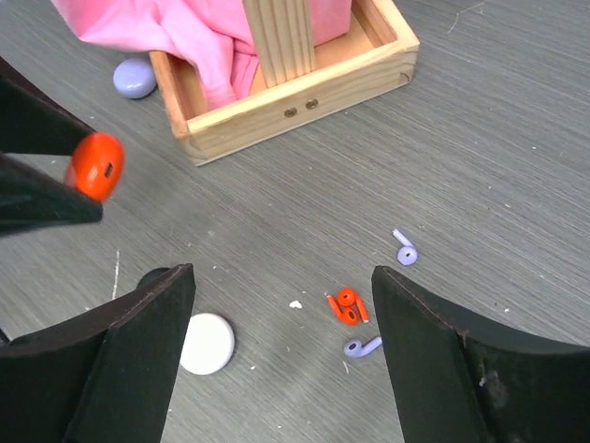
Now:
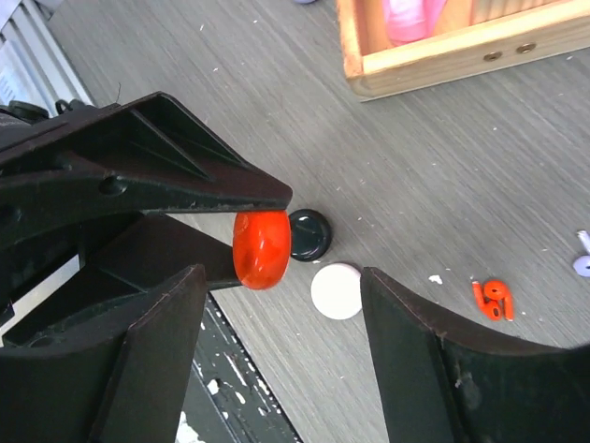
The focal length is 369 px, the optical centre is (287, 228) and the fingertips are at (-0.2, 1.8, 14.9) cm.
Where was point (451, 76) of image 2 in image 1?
[266, 133]
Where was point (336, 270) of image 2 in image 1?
[202, 320]
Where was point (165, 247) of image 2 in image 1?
out of view
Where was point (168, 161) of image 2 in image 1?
out of view
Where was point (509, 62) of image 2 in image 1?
[305, 118]
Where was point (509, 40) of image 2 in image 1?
[296, 97]
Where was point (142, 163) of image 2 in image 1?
out of view
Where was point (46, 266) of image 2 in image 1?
out of view
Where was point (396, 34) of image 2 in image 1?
[214, 106]
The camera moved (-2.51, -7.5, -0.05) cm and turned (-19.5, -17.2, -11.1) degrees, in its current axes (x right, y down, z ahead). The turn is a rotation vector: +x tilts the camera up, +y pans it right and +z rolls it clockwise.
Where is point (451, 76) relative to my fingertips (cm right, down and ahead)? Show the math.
Match in image 1: (266, 133)
Lens distortion: small
Without the rotation = (266, 133) rotated by (19.5, 17.2, 11.1) degrees = (423, -19)
Disparity in y = -19 - 76 = -95 px
Pixels from centre = -19 - 228 = -247 px
Depth = (focal length · move down - pixels from centre · move ahead) / disparity = (369 · (-7.5) - (-247) · (-0.05)) / (-95) = (-2767.5 - 12.35) / (-95) = -2779.85 / (-95) = 29.3 cm
Right of the camera ≈ 13.1 cm
Down from the camera ≈ -12.3 cm
Offset = (right, down, depth) - fingertips = (13.1, -12.3, 29.3) - (-0.2, 1.8, 14.9) = (13.3, -14.1, 14.4) cm
Would the fingertips close on that exact spot? no
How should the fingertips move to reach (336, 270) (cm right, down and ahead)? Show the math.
Match in image 1: (202, 320)
Lens distortion: small
Without the rotation = (202, 320) rotated by (19.5, 17.2, 11.1) degrees = (312, 185)
Disparity in y = 185 - 270 = -85 px
Pixels from centre = 185 - 228 = -43 px
Depth = (focal length · move down - pixels from centre · move ahead) / disparity = (369 · (-7.5) - (-43) · (-0.05)) / (-85) = (-2767.5 - 2.15) / (-85) = -2769.65 / (-85) = 32.6 cm
Right of the camera = (x - centre x) · depth / focal length = (336 - 287) · 32.6 / 369 = 4.3 cm
Down from the camera = (y - centre y) · depth / focal length = (270 - 228) · 32.6 / 369 = 3.7 cm
Offset = (right, down, depth) - fingertips = (4.3, 3.7, 32.6) - (-0.2, 1.8, 14.9) = (4.5, 1.9, 17.7) cm
Would the fingertips close on that exact spot? no
